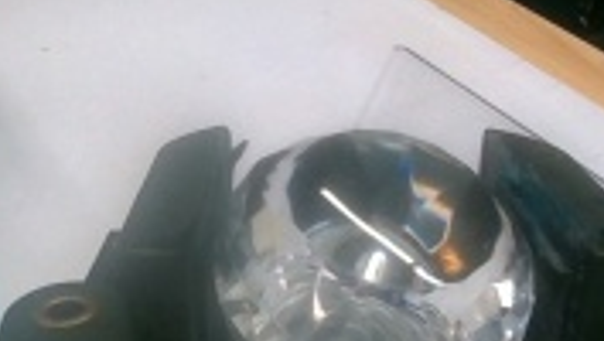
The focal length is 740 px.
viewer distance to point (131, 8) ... 48.8 cm.
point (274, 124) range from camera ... 40.8 cm.
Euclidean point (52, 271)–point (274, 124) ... 14.9 cm.
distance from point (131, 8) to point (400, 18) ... 18.5 cm.
